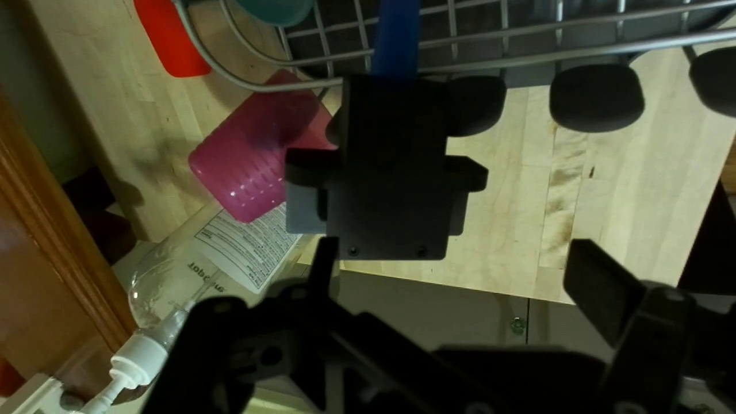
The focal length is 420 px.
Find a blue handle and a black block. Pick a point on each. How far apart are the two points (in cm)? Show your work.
Blue handle: at (397, 43), depth ~ 18.9 cm
Black block: at (393, 172), depth ~ 19.1 cm
Difference across the image ~ 5.7 cm
Depth difference = 19.1 - 18.9 = 0.2 cm
Distance = sqrt(difference across the image**2 + depth difference**2) = sqrt(5.7**2 + 0.2**2) = 5.7 cm
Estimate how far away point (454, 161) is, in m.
0.217
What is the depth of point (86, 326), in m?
0.448
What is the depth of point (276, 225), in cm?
37.9
